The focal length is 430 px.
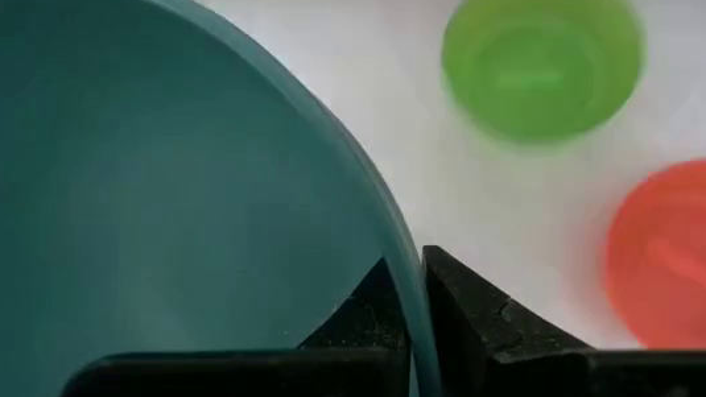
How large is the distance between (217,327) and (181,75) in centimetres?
8.2

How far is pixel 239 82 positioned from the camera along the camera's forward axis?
11.7 cm

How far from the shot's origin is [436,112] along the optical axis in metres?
0.322

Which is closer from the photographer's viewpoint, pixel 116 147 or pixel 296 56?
pixel 116 147

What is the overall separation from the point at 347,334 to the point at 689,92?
331mm

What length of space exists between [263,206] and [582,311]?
23.7cm

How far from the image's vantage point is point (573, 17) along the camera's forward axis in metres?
0.293

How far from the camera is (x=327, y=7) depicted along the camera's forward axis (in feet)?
1.198

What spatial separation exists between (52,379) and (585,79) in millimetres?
337

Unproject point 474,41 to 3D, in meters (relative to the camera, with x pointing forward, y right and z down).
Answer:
(0.307, 0.089, -0.115)

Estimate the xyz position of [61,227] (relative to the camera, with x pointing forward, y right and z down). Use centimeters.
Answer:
(14.6, -9.6, 1.0)

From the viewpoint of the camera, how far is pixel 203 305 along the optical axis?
5.82 inches

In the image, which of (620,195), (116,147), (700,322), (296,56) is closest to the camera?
(116,147)

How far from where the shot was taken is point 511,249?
290 millimetres

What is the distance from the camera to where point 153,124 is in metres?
0.132

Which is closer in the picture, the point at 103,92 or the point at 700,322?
the point at 103,92

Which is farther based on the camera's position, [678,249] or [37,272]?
[678,249]

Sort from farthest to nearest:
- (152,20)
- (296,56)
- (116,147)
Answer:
(296,56)
(116,147)
(152,20)

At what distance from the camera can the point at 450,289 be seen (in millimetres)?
79

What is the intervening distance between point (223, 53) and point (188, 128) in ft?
0.096

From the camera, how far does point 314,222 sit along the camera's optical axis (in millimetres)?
127

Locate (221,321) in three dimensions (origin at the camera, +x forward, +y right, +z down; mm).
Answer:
(146, -44, 41)

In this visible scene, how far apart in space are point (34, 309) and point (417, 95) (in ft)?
0.873
